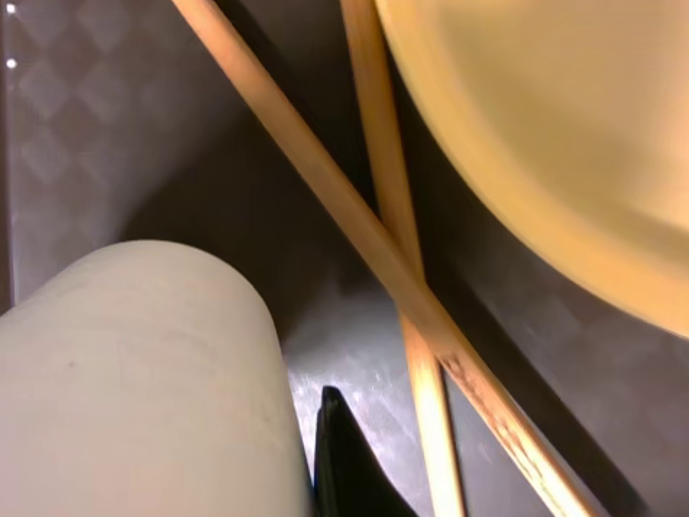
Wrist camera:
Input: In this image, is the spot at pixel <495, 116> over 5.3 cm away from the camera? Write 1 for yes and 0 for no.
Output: 1
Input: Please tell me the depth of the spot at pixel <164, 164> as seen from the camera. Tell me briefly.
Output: Roughly 11.5 cm from the viewpoint.
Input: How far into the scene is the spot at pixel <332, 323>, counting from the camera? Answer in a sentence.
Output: Its depth is about 12.0 cm.
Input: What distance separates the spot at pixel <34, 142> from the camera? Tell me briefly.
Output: 11.7 cm from the camera.
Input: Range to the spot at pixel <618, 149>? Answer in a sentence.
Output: It's roughly 10.5 cm from the lens.
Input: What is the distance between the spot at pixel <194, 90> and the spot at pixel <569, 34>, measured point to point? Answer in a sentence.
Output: That's roughly 8.3 cm.
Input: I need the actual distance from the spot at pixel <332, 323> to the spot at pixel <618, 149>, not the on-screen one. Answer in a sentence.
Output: They're about 7.4 cm apart.
